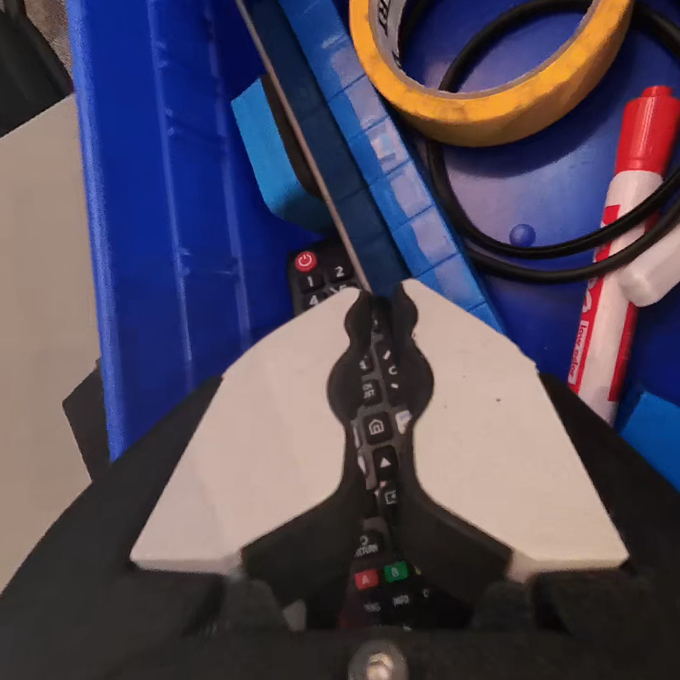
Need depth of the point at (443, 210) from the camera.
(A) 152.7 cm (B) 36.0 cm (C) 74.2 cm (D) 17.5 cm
D
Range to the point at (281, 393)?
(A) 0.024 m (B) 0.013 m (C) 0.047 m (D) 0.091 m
D
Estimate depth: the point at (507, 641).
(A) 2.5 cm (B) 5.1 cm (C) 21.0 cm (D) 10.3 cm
B
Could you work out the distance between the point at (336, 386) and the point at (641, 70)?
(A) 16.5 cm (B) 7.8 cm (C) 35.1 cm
A
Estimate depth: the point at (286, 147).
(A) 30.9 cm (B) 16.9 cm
B
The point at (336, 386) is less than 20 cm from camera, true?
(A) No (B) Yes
B
